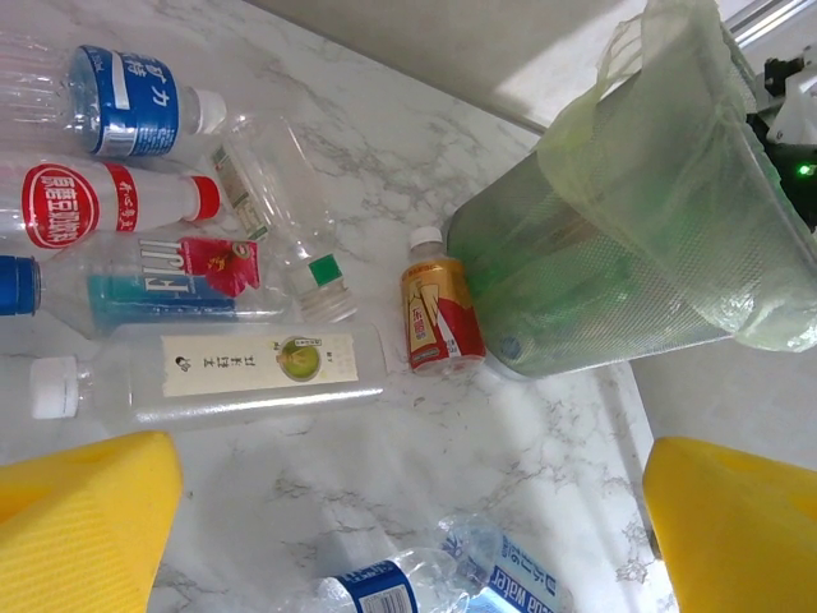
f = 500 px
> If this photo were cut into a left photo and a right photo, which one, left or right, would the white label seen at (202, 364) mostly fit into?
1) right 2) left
2)
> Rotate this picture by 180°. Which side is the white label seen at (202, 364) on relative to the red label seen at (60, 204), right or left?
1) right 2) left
2)
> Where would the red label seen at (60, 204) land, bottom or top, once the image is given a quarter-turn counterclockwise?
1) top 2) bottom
2)
